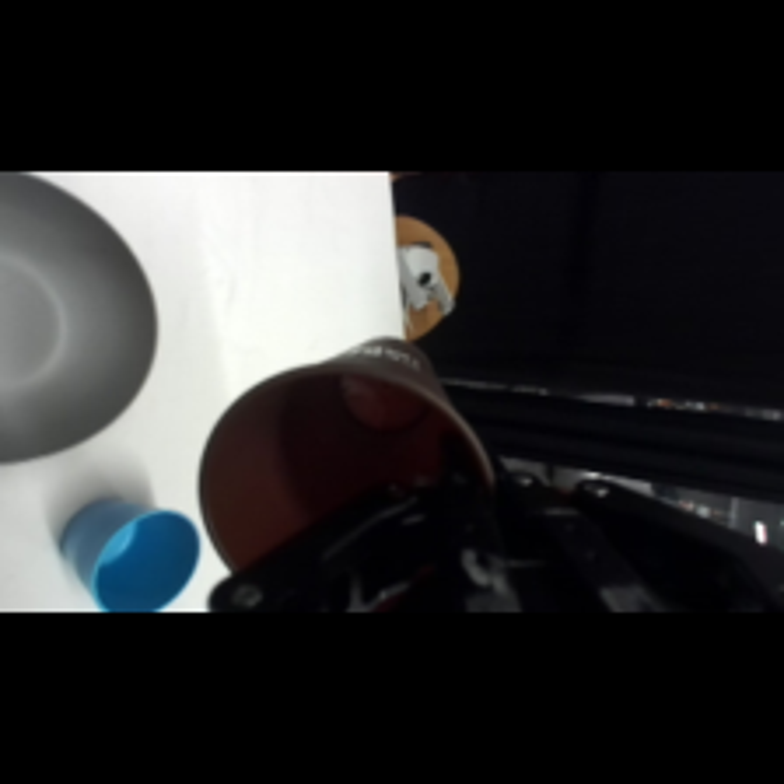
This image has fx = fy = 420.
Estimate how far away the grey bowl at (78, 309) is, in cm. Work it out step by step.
Real size ≈ 15.9 cm
Edge pixels: (78, 204), (78, 442)
Apparent size = 442 − 204 = 238 px
Distance = focal length × real size / apparent size = 420 × 15.9 / 238 = 28.1 cm
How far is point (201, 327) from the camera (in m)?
0.402
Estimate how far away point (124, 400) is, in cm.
29.9
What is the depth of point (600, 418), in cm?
99.7
